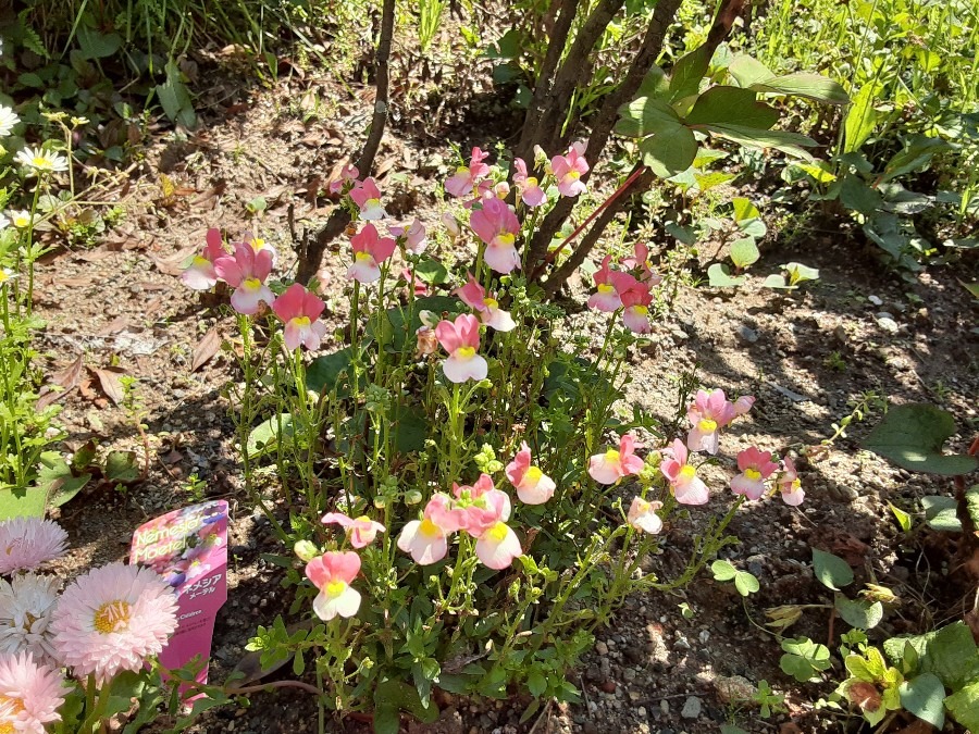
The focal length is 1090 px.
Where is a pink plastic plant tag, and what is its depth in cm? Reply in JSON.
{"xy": [188, 574], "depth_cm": 58.8}
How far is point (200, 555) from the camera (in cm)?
59.6
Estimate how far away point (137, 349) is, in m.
0.77
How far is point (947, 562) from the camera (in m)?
0.65
